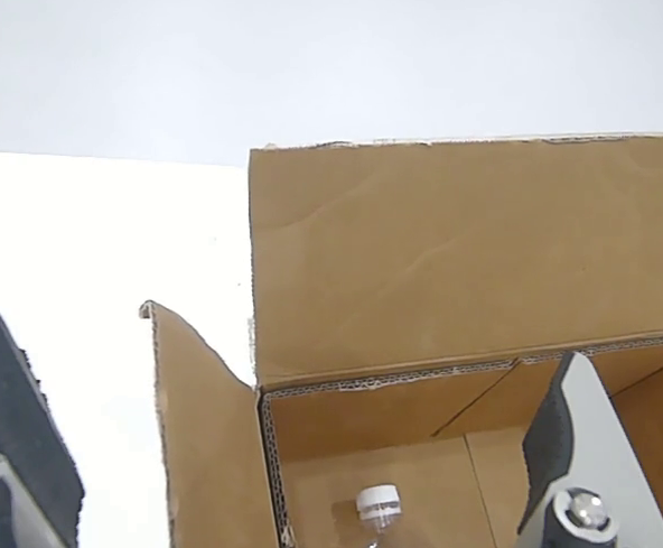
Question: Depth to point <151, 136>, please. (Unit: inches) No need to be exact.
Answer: The camera is 53 inches from point <151, 136>.

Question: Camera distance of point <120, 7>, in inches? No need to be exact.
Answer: Maybe 63 inches.

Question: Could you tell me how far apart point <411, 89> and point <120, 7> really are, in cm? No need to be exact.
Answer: Straight line: 89 centimetres.

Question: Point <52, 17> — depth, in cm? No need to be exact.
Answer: Looks like 151 centimetres.

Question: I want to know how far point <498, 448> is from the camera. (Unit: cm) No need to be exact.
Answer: Somewhere near 45 centimetres.

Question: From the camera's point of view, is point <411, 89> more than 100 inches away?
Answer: No

